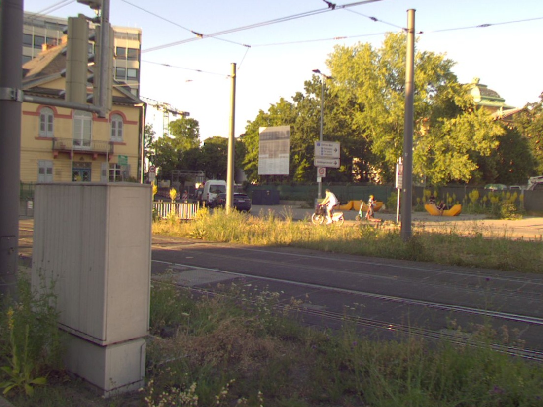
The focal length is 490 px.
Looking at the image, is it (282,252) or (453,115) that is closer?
(282,252)

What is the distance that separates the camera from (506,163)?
7846 cm

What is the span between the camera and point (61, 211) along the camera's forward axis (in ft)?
12.0

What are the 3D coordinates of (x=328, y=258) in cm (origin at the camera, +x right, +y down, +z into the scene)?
(129, 122, 1126)

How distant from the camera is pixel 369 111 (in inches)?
2356

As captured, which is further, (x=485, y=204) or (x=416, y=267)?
(x=485, y=204)

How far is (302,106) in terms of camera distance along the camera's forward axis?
67196mm

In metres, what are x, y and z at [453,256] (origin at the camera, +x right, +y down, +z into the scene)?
(3.91, 1.09, 10.70)

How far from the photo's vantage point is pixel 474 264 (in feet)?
33.9

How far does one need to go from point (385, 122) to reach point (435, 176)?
8827 mm

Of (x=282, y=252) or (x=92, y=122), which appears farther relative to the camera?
(x=92, y=122)

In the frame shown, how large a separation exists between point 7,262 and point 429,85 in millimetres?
63598

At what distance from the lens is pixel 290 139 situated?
68.4m

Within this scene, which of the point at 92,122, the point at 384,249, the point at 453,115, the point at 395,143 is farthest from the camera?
the point at 453,115

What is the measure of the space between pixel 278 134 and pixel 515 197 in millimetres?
29154

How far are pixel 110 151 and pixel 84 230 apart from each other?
2616 cm

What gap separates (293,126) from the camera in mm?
66851

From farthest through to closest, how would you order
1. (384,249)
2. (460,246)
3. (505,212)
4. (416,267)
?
(505,212) → (460,246) → (384,249) → (416,267)

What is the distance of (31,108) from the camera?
38481mm

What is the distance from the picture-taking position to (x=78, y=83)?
594cm

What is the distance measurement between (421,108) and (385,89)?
5.21 meters

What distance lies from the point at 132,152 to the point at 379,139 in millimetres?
31586

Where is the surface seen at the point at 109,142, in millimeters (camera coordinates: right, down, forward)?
(-13925, -5156, 41838)
